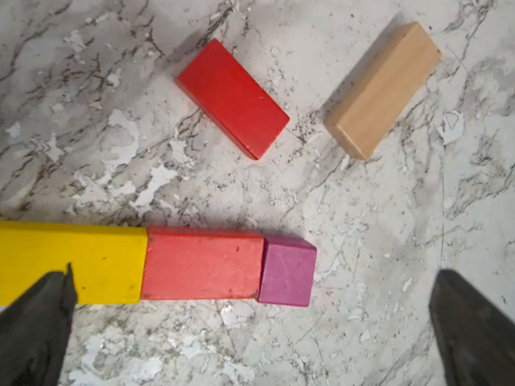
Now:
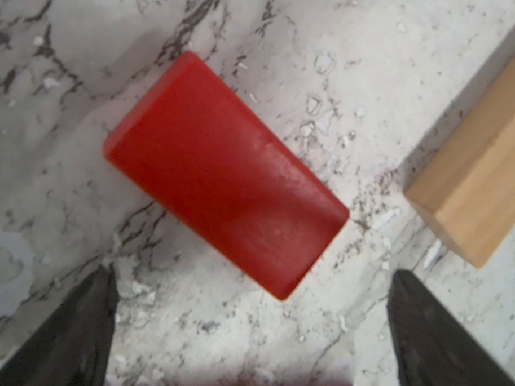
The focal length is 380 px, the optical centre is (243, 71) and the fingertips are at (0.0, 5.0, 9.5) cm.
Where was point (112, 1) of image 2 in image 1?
[177, 19]
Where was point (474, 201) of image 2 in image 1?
[357, 120]
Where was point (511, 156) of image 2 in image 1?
[374, 98]
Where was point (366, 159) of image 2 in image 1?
[301, 103]
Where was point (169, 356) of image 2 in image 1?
[201, 200]
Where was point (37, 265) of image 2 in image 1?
[140, 139]
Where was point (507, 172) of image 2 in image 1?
[373, 106]
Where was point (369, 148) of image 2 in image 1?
[302, 97]
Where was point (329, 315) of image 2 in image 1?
[287, 191]
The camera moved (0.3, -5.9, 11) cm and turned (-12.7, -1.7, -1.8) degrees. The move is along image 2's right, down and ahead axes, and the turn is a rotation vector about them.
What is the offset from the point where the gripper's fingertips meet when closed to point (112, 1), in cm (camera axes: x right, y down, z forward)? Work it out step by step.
Same point in image 1: (177, 19)
Lens distortion: small
Without the rotation = (177, 19) rotated by (12.7, 1.7, 1.8) degrees = (188, -73)
Shift in x = 188 - 112 = 76 px
Pixels from centre = 188 - 243 = -55 px
Depth = (focal length * move right - pixels from centre * move ahead) / shift = (380 * 0.3 - (-55) * 11) / 76 = (114 - (-605)) / 76 = 719 / 76 = 9.5 cm
Right of the camera = (x - centre x) * depth / focal length = (112 - 243) * 9.5 / 380 = -3.3 cm
Down from the camera = (y - centre y) * depth / focal length = (1 - 71) * 9.5 / 380 = -1.8 cm
From the fingertips = (right, down, depth) - fingertips = (-3.3, -1.8, 9.5) - (0.0, 5.0, 9.5) = (-3.3, -6.8, 0.0) cm
Would the fingertips close on that exact spot? no
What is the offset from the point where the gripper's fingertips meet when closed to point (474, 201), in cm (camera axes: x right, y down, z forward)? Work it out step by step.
Same point in image 1: (357, 120)
Lens distortion: small
Without the rotation = (357, 120) rotated by (12.7, 1.7, 1.8) degrees = (369, 39)
Shift in y = 39 - 201 = -162 px
Pixels from centre = 39 - 71 = -32 px
Depth = (focal length * move down - pixels from centre * move ahead) / shift = (380 * (-5.9) - (-32) * 11) / (-162) = (-2242 - (-352)) / (-162) = -1890 / (-162) = 11.7 cm
Right of the camera ~ 7.1 cm
Down from the camera ~ 3.8 cm
From the fingertips = (right, down, depth) - fingertips = (7.1, 3.8, 11.7) - (0.0, 5.0, 9.5) = (7.1, -1.2, 2.2) cm
Would the fingertips close on that exact spot? no
